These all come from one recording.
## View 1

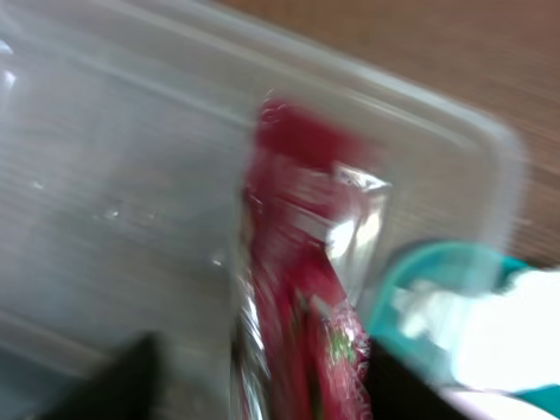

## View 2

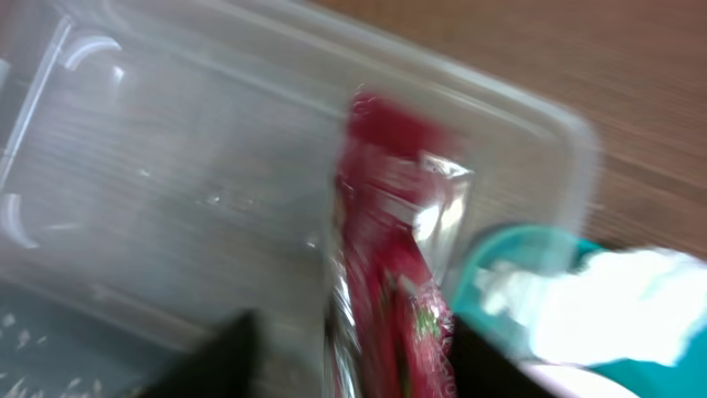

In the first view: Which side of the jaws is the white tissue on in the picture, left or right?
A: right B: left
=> A
